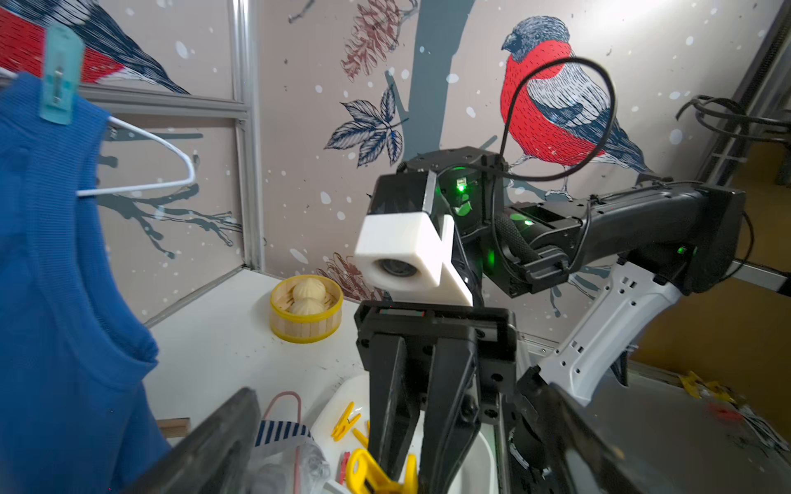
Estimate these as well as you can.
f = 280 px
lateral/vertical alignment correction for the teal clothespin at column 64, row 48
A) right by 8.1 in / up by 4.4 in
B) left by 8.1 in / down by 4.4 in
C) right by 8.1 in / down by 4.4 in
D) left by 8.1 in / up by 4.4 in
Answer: D) left by 8.1 in / up by 4.4 in
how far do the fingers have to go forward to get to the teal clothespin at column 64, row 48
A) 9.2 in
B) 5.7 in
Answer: B) 5.7 in
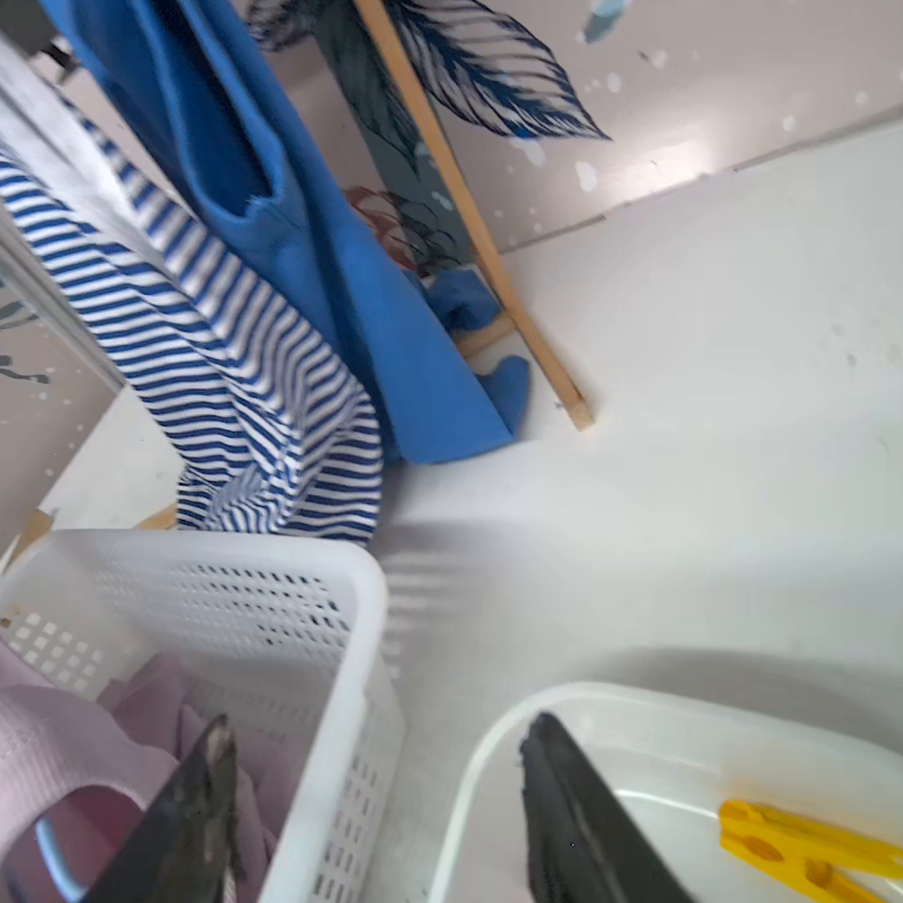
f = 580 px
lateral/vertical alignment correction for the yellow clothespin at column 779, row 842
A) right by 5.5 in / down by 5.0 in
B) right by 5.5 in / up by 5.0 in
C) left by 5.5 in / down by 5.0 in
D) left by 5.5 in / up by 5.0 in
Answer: A) right by 5.5 in / down by 5.0 in
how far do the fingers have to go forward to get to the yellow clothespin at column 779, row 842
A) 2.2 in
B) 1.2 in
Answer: A) 2.2 in
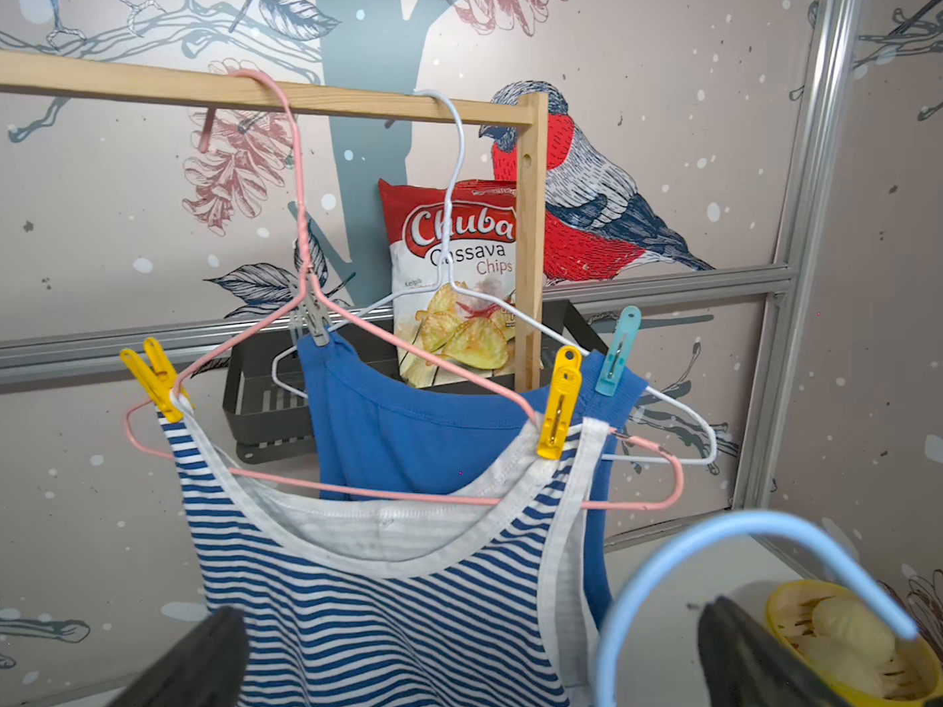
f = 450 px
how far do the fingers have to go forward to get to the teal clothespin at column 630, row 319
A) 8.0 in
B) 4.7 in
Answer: A) 8.0 in
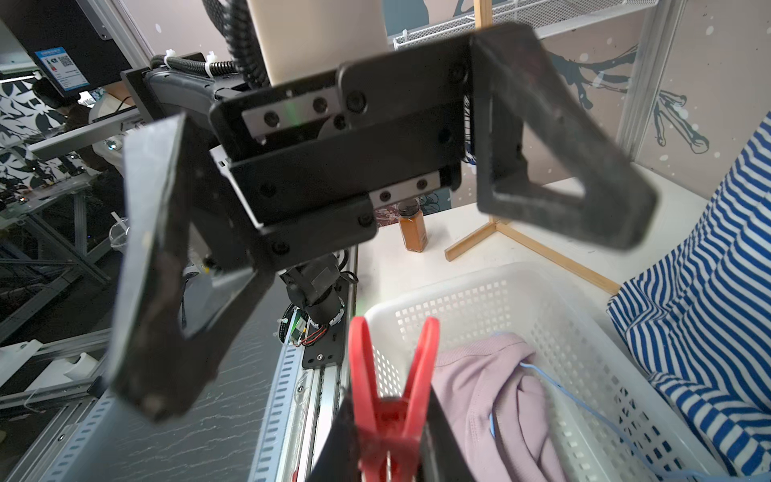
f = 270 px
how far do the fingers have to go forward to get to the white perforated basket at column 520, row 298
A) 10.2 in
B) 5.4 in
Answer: A) 10.2 in
